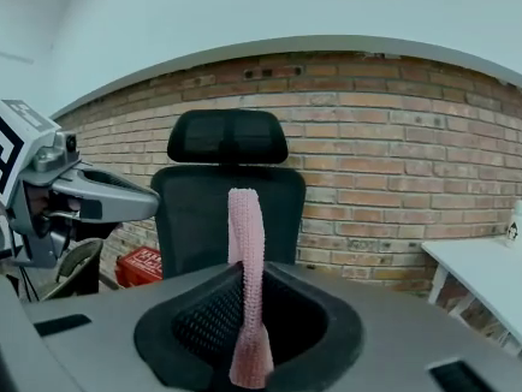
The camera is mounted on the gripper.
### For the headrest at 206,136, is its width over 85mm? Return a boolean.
true

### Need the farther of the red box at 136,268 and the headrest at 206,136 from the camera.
the red box

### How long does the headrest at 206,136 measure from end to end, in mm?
349mm

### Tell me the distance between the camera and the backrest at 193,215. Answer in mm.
596mm

